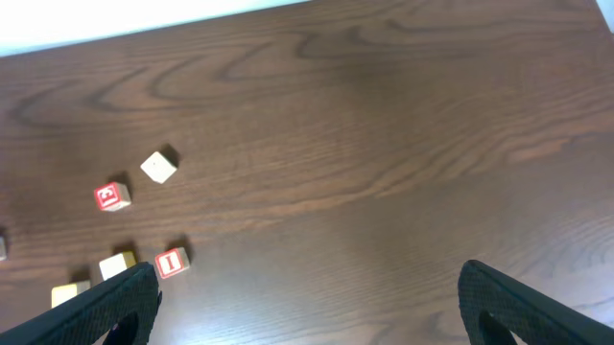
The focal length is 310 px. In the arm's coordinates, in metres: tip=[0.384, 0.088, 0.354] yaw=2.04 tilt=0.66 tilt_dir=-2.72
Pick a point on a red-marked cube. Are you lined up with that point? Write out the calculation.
Red-marked cube: pixel (111, 195)
Where the gripper would land if lowered straight down: (295, 252)
Offset right in the picture ≈ -0.250 m
Offset up in the picture ≈ 0.074 m
Picture right, in the arm's axes = (cos(yaw), sin(yaw)) = (cos(2.04), sin(2.04)) = (-0.452, 0.892)
Picture up, in the arm's axes = (-sin(yaw), cos(yaw)) = (-0.892, -0.452)
Move = offset right × picture right + offset up × picture up = -0.250 × (-0.452, 0.892) + 0.074 × (-0.892, -0.452) = (0.047, -0.256) m
New position = tip + move = (0.384, 0.088) + (0.047, -0.256) = (0.431, -0.168) m
Length of the move = √(0.047² + (-0.256)²) = 0.260 m
Lined up (within 0.02 m)? 0.260 ≥ 0.02, so no
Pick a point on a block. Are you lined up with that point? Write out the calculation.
Block: pixel (107, 264)
Where the gripper would land if lowered straight down: (295, 252)
Offset right in the picture ≈ -0.246 m
Offset up in the picture ≈ -0.017 m
Picture right, in the arm's axes = (cos(yaw), sin(yaw)) = (cos(2.04), sin(2.04)) = (-0.452, 0.892)
Picture up, in the arm's axes = (-sin(yaw), cos(yaw)) = (-0.892, -0.452)
Move = offset right × picture right + offset up × picture up = -0.246 × (-0.452, 0.892) + (-0.017) × (-0.892, -0.452) = (0.126, -0.212) m
New position = tip + move = (0.384, 0.088) + (0.126, -0.212) = (0.510, -0.124) m
Length of the move = √(0.126² + (-0.212)²) = 0.247 m
Lined up (within 0.02 m)? 0.247 ≥ 0.02, so no
